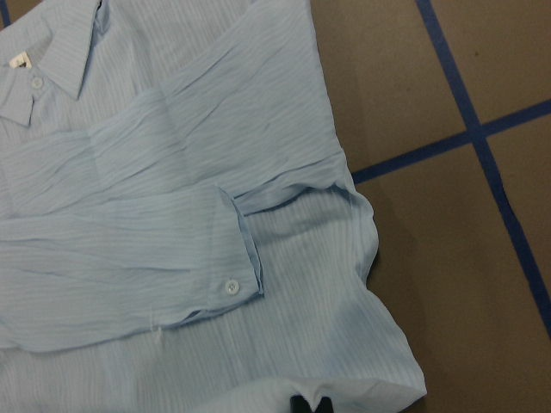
Find the distance between pixel (151, 18) and the camera. [cm] Answer: 38.6
Looking at this photo, what's the depth of pixel (306, 345), in cm? Answer: 32.0
camera to pixel (358, 400) distance pls
[cm] Answer: 19.2
Does pixel (492, 124) lie farther from the camera than pixel (102, 298)? (yes/no) Answer: No.
Does pixel (250, 387) lie beyond 40 cm of the camera? (yes/no) Answer: No.
Report the point-to-point distance between pixel (250, 387) and pixel (485, 367). [cm] Answer: 20.1
From pixel (358, 400), how far is pixel (492, 124), in cm? Answer: 22.2
